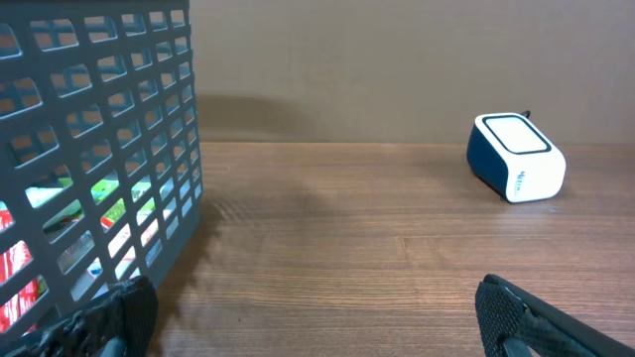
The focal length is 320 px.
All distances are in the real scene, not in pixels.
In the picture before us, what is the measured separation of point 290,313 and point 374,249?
0.123 meters

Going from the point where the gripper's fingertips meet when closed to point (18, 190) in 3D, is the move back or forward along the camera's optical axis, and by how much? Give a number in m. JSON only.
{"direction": "forward", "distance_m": 0.057}

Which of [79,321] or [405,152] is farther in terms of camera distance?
[405,152]

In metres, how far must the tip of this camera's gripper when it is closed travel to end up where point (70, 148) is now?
0.171

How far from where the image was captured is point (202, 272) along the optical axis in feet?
1.106

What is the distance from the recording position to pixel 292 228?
399 millimetres

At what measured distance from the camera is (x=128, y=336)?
8.2 cm

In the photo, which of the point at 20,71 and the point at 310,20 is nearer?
the point at 20,71

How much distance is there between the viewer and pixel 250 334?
273mm

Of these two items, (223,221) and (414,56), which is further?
(414,56)

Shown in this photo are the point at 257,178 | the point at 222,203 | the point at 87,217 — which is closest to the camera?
the point at 87,217

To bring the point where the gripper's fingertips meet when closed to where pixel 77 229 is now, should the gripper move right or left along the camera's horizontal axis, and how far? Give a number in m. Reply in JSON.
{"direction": "left", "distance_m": 0.143}

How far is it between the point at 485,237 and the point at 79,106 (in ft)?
1.325

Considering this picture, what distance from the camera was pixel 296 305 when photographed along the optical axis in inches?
11.74

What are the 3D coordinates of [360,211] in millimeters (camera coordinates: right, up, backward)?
(56, -42, -429)

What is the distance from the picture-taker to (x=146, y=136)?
26.4 centimetres

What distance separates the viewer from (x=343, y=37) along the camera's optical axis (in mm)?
530

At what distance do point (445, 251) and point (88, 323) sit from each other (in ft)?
1.157

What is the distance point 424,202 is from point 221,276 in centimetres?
27.8

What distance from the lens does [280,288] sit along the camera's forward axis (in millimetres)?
317

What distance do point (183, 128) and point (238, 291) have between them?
177 mm

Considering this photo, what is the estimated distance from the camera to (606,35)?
1.677ft

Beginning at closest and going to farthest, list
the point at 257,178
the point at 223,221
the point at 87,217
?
1. the point at 87,217
2. the point at 223,221
3. the point at 257,178

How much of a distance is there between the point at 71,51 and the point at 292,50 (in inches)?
16.01

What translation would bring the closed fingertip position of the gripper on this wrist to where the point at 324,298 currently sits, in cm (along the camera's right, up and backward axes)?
(0.7, -8.0, -21.0)

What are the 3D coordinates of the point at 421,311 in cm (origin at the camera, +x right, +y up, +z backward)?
(9.3, -12.0, -29.1)

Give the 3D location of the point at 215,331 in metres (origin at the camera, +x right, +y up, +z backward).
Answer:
(-0.089, -0.131, -0.276)
